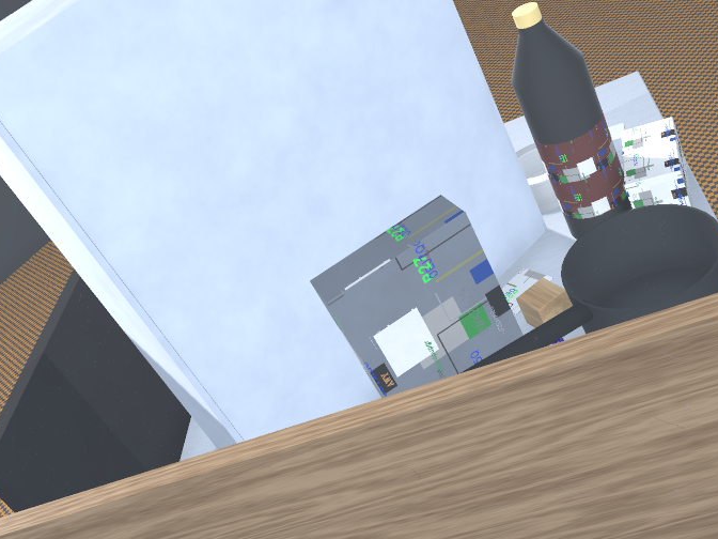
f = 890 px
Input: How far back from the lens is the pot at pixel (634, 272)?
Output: approximately 1051 mm
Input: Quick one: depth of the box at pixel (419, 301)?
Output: approximately 931 mm
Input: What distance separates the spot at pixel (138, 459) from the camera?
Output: approximately 1093 mm
